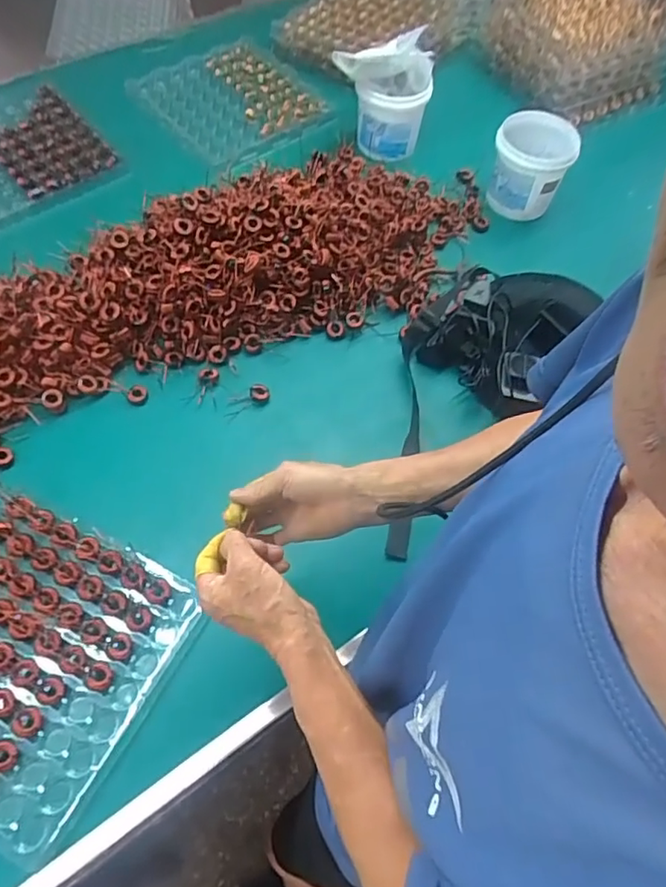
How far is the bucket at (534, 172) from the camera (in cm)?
101.5
